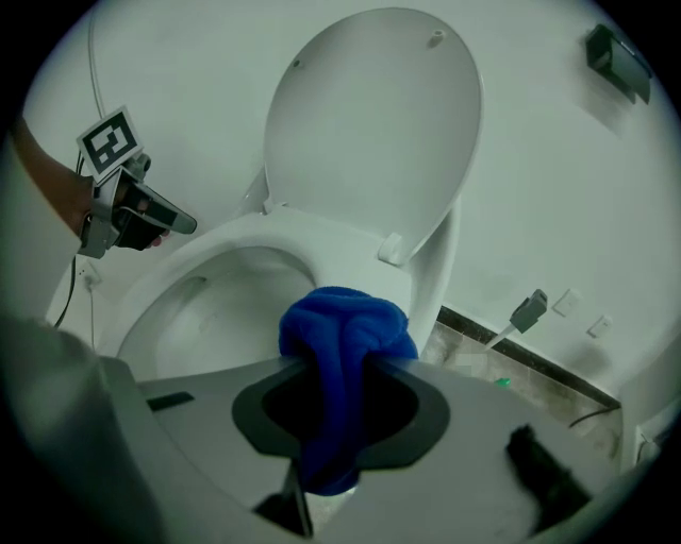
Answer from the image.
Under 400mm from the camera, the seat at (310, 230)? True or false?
True.

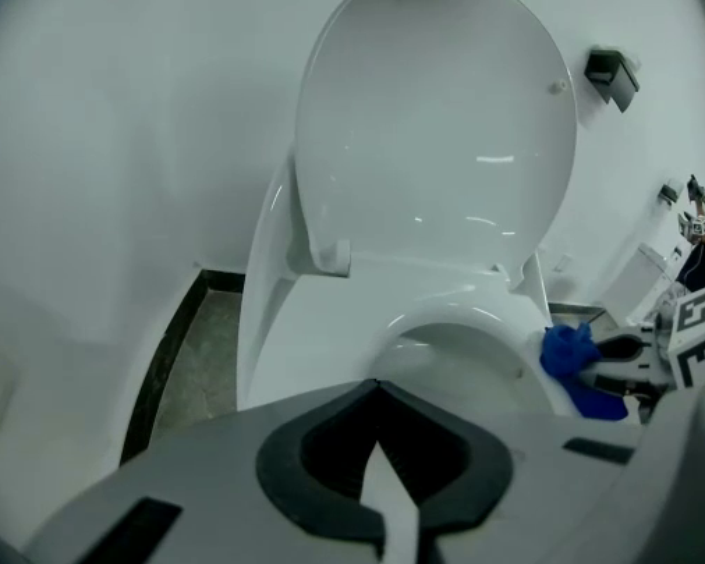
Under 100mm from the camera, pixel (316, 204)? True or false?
False.

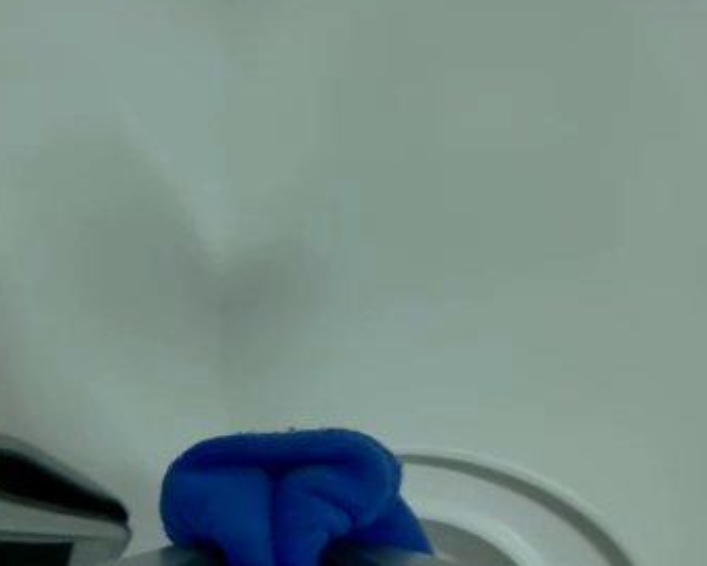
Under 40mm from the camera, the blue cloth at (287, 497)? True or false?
False.

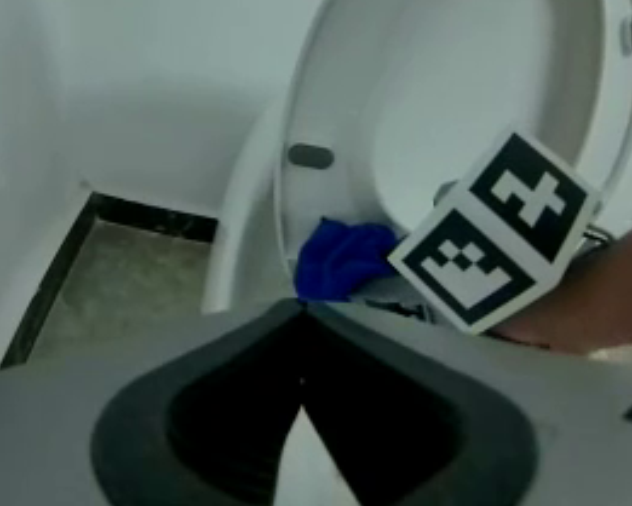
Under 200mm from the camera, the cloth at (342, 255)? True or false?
False.

